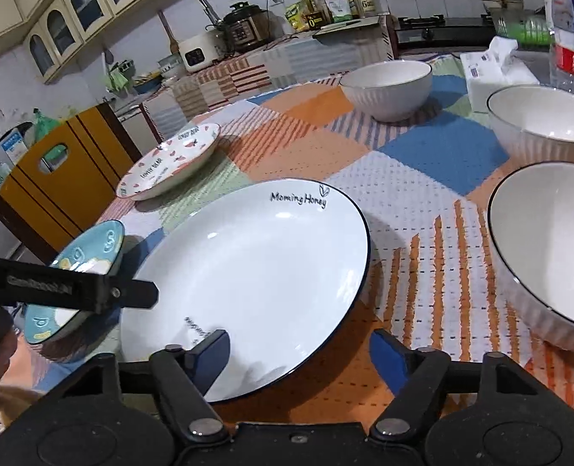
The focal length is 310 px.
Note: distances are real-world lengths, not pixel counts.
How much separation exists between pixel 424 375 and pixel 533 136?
202 millimetres

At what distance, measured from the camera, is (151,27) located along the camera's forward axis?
163.2 cm

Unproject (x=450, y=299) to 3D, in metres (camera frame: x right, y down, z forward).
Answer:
(0.101, 0.039, 0.174)

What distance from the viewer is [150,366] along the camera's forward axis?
3.20 inches

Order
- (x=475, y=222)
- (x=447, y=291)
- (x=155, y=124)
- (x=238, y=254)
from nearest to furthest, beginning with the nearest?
(x=447, y=291), (x=475, y=222), (x=238, y=254), (x=155, y=124)

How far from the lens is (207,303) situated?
241 mm

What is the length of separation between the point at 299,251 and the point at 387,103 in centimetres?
21.2

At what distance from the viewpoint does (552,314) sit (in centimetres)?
8.8

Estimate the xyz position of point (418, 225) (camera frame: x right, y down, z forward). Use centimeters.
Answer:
(10.0, -0.7, 22.8)

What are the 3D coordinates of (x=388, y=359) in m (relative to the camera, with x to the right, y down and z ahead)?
(0.037, 0.046, 0.104)

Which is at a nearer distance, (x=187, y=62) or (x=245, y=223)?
(x=245, y=223)

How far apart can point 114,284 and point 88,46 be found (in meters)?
2.453

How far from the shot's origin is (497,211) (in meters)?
0.139

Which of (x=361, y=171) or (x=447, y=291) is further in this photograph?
(x=361, y=171)

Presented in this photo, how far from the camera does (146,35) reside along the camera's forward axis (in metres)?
1.677

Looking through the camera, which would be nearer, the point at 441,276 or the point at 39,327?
the point at 441,276

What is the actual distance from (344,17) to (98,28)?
1.484 m

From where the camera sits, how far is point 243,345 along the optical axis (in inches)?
7.85

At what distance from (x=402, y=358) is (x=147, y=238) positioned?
358 millimetres

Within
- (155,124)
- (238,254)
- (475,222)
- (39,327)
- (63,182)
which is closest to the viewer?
(475,222)

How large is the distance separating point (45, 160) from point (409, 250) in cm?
264.2

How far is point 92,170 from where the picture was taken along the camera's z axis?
691 mm

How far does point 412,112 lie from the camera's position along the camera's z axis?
1.123ft
